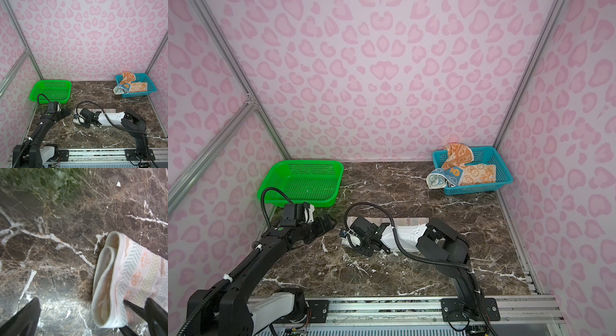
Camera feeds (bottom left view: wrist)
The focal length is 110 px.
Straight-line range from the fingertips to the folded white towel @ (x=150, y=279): 0.186 metres.
